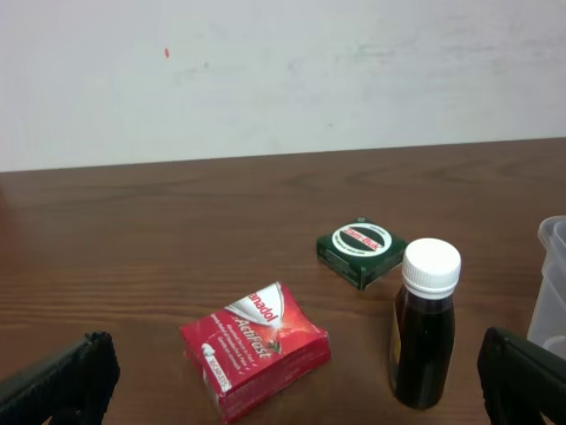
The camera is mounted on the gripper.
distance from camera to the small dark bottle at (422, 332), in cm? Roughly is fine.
22 cm
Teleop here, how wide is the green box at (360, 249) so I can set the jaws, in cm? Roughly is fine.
6 cm
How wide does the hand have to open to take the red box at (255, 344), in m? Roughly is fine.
0.08 m
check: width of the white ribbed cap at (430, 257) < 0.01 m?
no
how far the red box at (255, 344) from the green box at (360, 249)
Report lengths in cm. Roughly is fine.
14 cm
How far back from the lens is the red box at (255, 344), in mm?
262 mm
